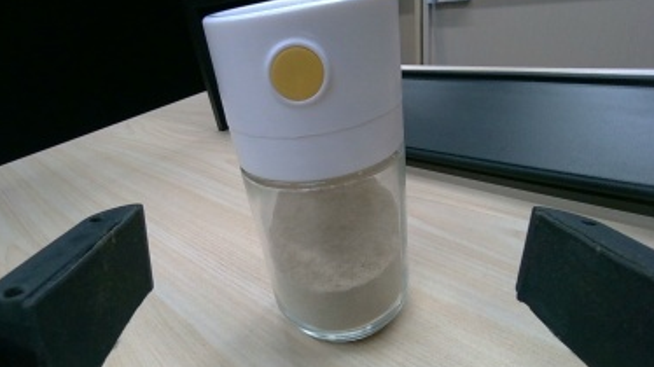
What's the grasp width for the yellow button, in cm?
1.5 centimetres
